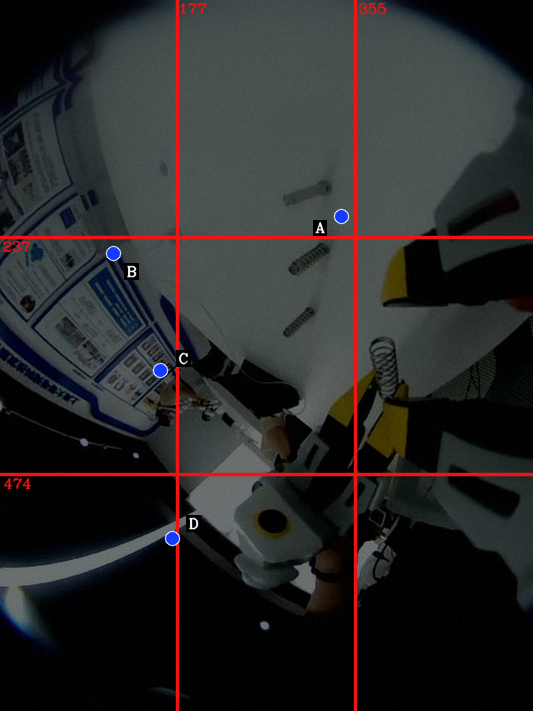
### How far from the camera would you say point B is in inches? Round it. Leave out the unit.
67

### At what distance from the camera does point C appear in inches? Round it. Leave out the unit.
133

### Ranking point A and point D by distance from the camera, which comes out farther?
point D

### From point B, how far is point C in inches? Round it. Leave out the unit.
82

